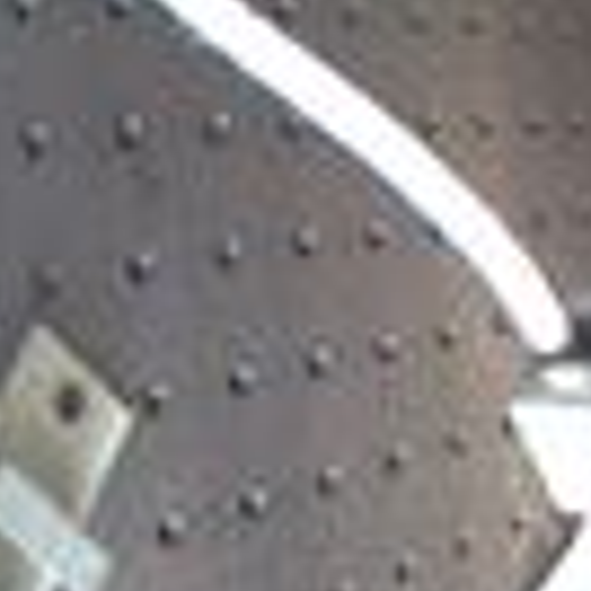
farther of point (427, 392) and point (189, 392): point (427, 392)
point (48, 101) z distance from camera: 22 cm
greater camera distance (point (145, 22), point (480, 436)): point (480, 436)
